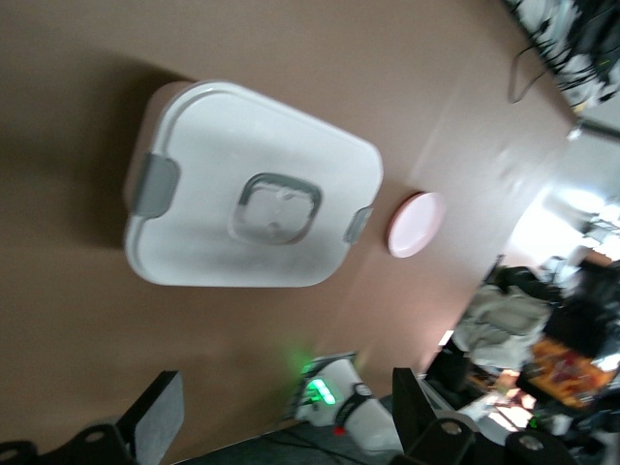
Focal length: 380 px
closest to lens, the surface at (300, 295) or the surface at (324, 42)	surface at (324, 42)
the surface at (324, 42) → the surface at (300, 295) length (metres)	0.512
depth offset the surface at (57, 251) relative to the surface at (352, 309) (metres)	-0.509
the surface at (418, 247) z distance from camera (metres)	1.008
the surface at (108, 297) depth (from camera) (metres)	0.568
